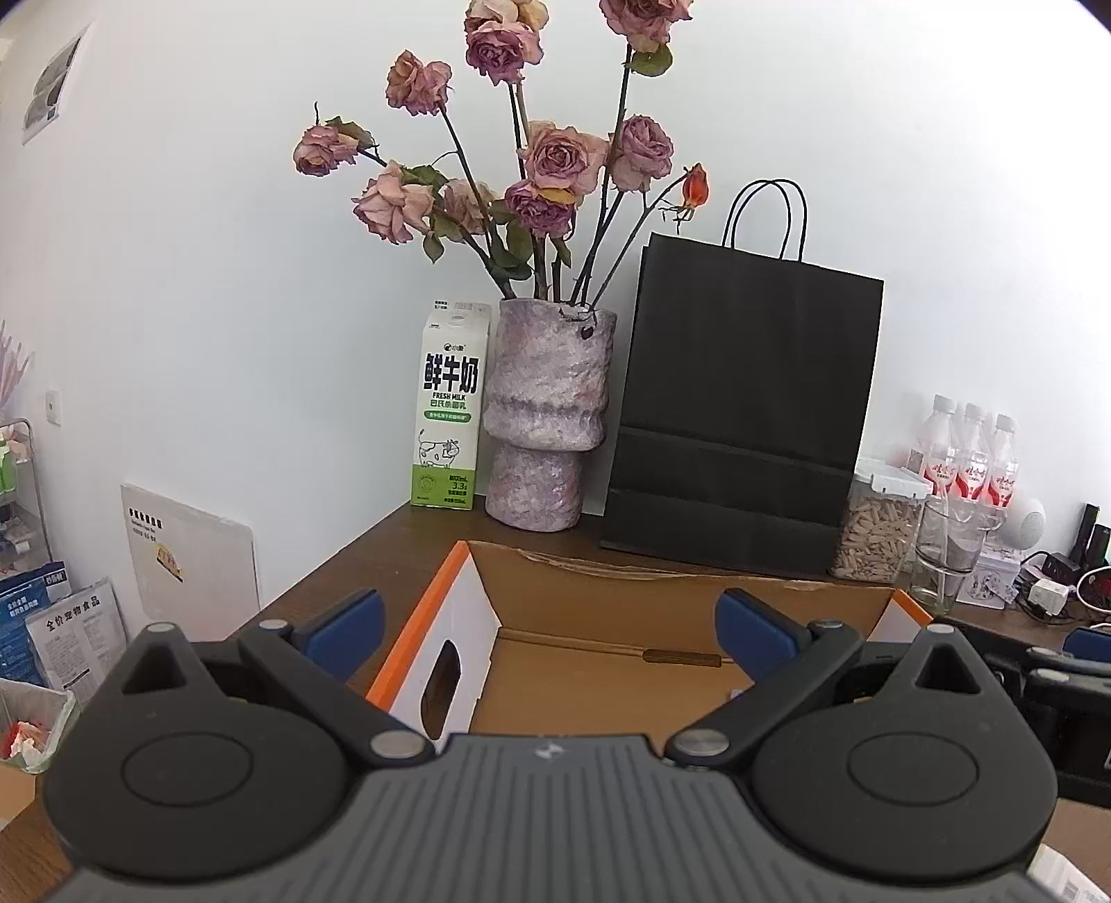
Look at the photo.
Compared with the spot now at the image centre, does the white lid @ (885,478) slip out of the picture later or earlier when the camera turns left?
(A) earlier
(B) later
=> A
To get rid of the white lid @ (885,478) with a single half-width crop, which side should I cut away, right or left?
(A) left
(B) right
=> B
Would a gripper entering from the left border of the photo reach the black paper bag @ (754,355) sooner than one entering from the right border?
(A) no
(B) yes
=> A
